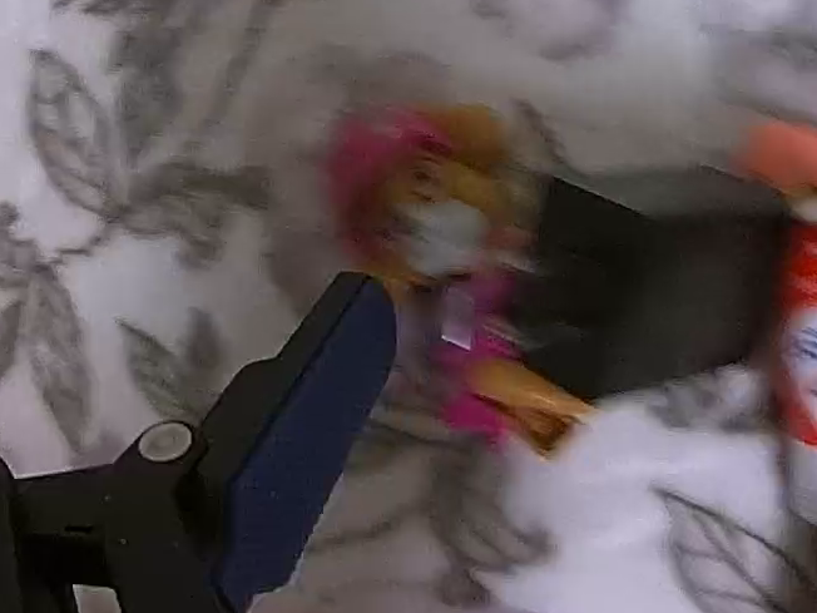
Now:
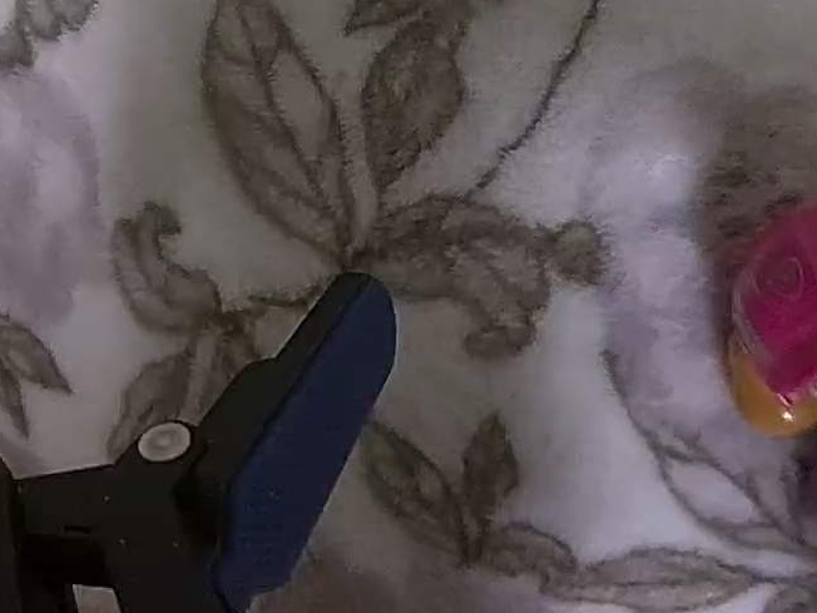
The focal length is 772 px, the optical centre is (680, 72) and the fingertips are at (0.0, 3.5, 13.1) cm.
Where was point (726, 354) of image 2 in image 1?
[349, 243]
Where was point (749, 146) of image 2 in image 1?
[363, 96]
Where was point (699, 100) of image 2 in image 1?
[330, 72]
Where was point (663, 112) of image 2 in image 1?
[305, 83]
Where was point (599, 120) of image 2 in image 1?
[264, 97]
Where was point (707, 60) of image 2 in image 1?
[334, 44]
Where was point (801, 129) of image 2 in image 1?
[399, 79]
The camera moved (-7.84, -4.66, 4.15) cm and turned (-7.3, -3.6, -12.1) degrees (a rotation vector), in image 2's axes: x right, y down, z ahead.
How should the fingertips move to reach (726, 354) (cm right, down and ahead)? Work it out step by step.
In image 1: (349, 243)
Lens distortion: too large to triangulate
Depth by eye ≈ 13.3 cm
Right of the camera ≈ 0.8 cm
Down from the camera ≈ 5.1 cm
From the fingertips = (right, down, depth) - fingertips = (0.8, 5.1, 13.3) - (0.0, 3.5, 13.1) = (0.8, 1.6, 0.2) cm
Would closing now pinch that exact spot? maybe
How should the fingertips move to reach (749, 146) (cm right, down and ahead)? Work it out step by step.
In image 1: (363, 96)
Lens distortion: too large to triangulate
Depth by eye ≈ 14.5 cm
Right of the camera = (x - centre x) * depth / focal length = (749 - 680) * 14.5 / 772 = 1.3 cm
Down from the camera = (y - centre y) * depth / focal length = (146 - 72) * 14.5 / 772 = 1.4 cm
From the fingertips = (right, down, depth) - fingertips = (1.3, 1.4, 14.5) - (0.0, 3.5, 13.1) = (1.3, -2.1, 1.4) cm
Would closing now pinch that exact spot? no
